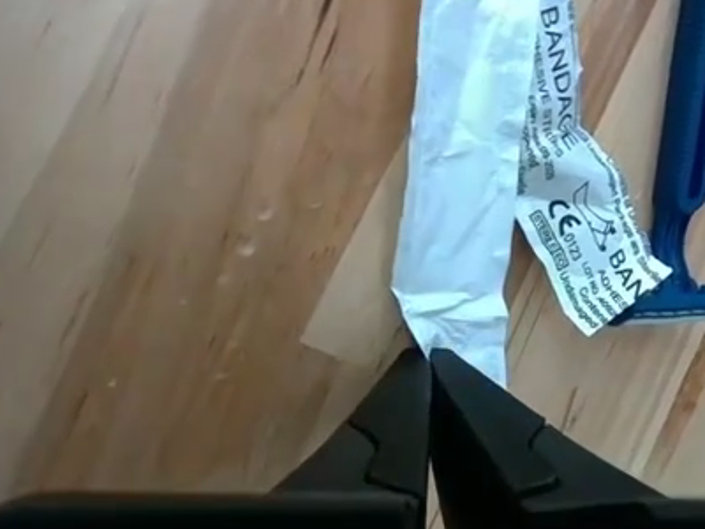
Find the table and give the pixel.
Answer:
(73, 194)

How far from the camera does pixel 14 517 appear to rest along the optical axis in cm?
3.5

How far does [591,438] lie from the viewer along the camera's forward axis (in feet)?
0.401

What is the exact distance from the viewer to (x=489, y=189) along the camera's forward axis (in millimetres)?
89

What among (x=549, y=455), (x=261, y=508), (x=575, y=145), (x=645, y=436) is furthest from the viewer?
(x=645, y=436)

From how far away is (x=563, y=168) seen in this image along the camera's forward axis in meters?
0.096

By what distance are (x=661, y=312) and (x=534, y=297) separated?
3.3 centimetres

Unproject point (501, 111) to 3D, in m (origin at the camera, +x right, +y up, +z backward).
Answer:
(0.023, 0.023, -0.087)

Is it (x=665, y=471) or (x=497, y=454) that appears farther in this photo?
(x=665, y=471)

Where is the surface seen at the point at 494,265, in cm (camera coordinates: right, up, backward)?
(2.3, 0.0, -9.2)

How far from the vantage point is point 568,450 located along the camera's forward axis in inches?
2.57

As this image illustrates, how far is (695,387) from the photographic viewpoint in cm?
14.1

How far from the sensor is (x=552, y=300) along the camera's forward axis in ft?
0.349

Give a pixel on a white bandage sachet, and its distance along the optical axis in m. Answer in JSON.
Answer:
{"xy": [474, 194], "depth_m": 0.088}

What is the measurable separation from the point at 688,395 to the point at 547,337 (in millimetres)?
60

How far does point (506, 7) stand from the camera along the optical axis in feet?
0.271

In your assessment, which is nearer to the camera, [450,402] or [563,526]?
[563,526]

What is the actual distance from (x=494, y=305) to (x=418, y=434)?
0.102 feet

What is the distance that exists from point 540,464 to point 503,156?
4.7 centimetres
